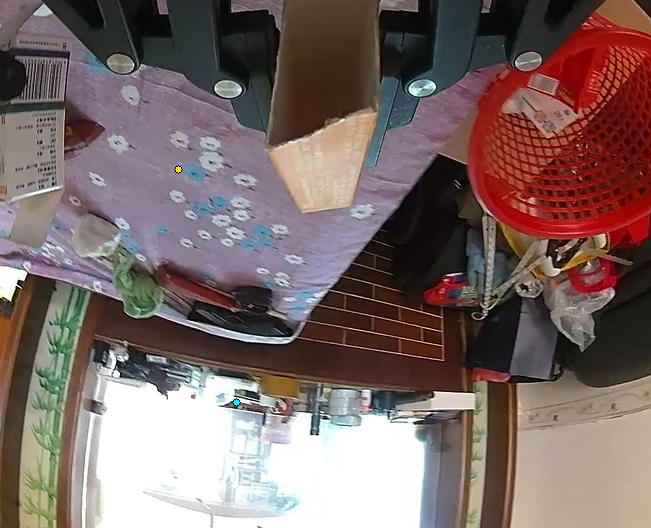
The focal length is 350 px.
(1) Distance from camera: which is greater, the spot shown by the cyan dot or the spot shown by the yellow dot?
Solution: the spot shown by the cyan dot
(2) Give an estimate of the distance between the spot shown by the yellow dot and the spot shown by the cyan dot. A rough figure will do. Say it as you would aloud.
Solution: eight hundred one millimetres
